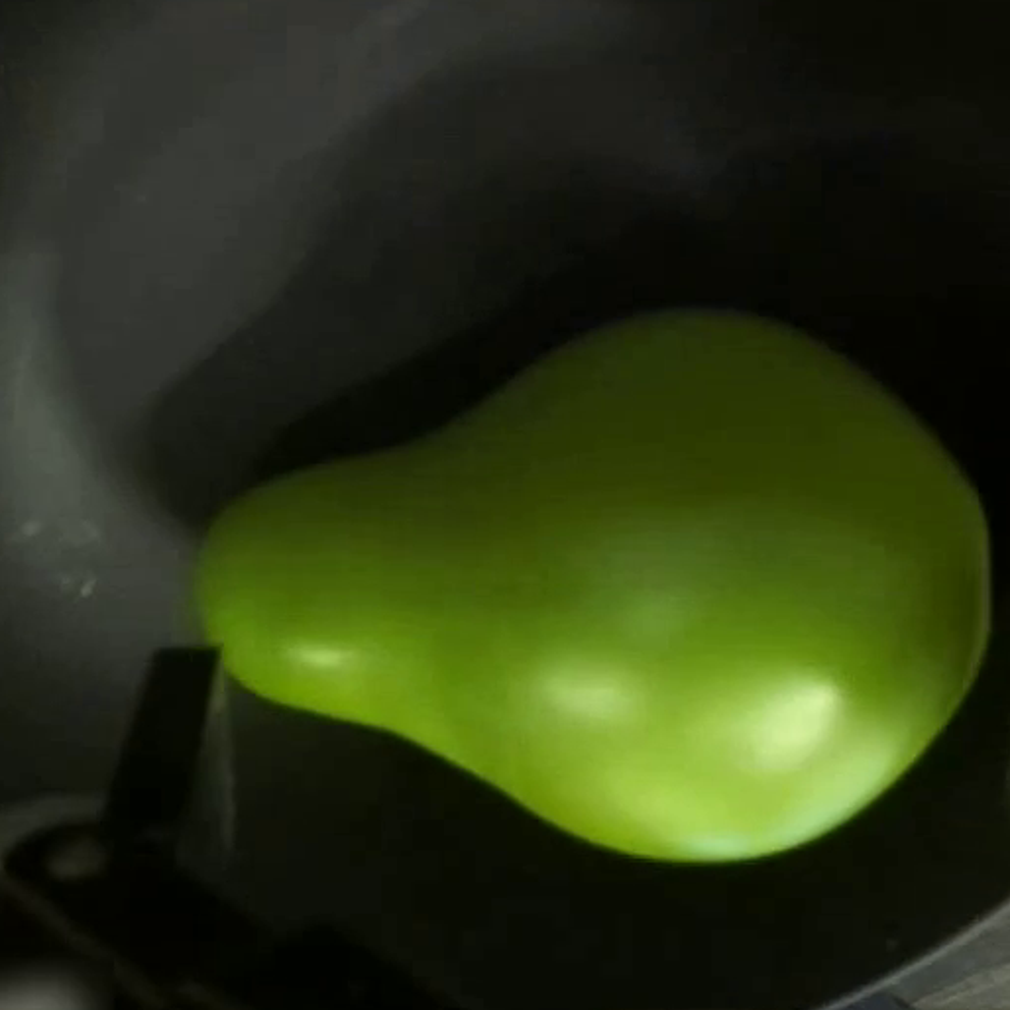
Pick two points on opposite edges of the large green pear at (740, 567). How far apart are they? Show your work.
Physical size ≈ 7.2 cm
Edges: (391, 730), (956, 467)
Apparent size = √((956 − 391)² + (730 − 467)²) = 623 px
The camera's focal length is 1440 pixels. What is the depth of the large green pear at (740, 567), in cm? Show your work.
Depth = focal length × physical size ÷ apparent size = 1440 × 7.2 ÷ 623 = 16.6 cm
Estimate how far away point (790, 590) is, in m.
0.15
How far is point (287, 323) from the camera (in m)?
0.18
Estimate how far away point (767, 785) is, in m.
0.16
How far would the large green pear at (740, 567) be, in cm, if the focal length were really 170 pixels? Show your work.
Depth = focal length × physical size ÷ apparent size = 170 × 7.2 ÷ 623 = 2.0 cm
